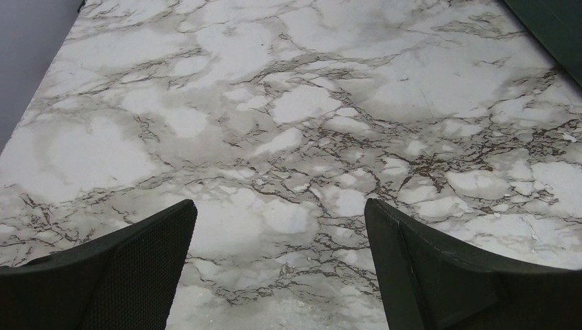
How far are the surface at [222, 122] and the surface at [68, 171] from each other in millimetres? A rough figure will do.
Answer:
around 130 millimetres
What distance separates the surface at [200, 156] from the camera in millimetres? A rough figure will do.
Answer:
around 237 millimetres
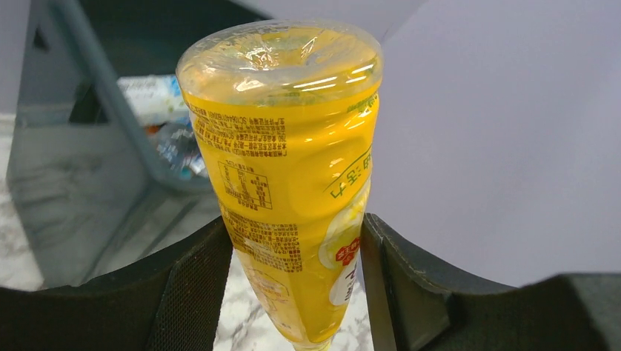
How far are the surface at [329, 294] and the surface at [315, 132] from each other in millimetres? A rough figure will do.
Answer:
around 86 millimetres
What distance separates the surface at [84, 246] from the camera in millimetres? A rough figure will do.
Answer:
around 303 millimetres
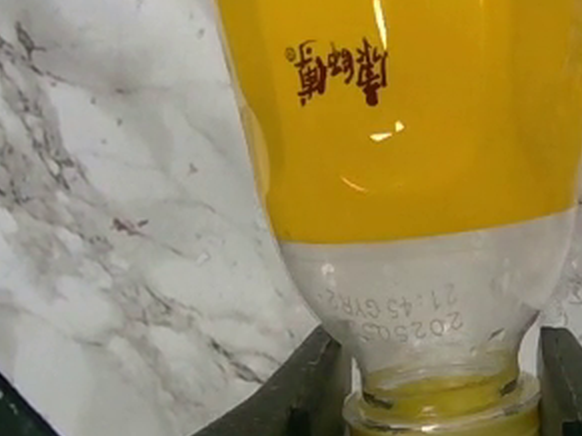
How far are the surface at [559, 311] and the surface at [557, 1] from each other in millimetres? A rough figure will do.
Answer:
around 183 millimetres
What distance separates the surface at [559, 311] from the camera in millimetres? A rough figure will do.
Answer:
around 274 millimetres
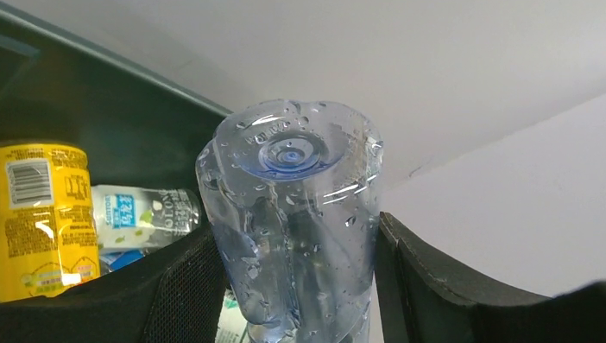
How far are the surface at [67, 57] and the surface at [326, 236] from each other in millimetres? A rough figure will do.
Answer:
around 201 millimetres
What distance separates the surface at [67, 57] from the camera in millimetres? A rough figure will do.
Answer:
around 226 millimetres
